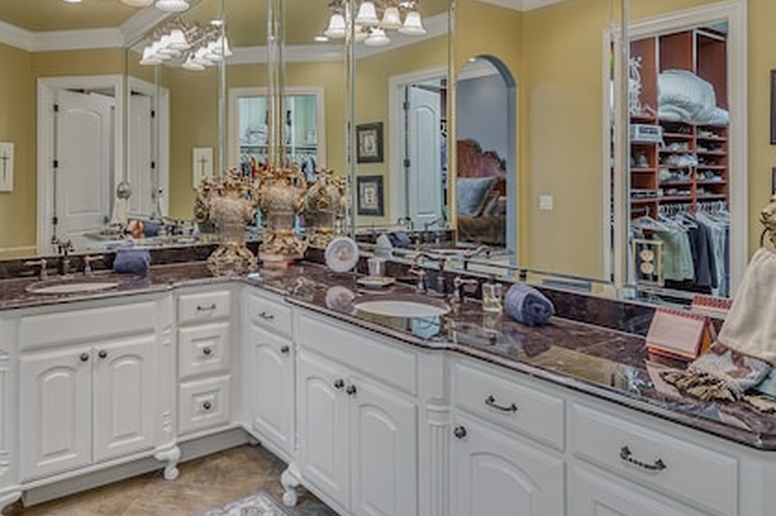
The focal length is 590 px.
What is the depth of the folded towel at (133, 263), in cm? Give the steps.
Opposite edges: (112, 262), (150, 262)
True size ≈ 19.7 cm
Size in the image = 150 − 112 = 38 px
Depth = focal length × true size ÷ size in the image = 590 × 19.7 ÷ 38 = 305.9 cm
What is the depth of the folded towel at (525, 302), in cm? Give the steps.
Opposite edges: (504, 294), (552, 316)
True size ≈ 17.8 cm
Size in the image = √((552 − 504)² + (316 − 294)²) = 53 px
Depth = focal length × true size ÷ size in the image = 590 × 17.8 ÷ 53 = 198.2 cm
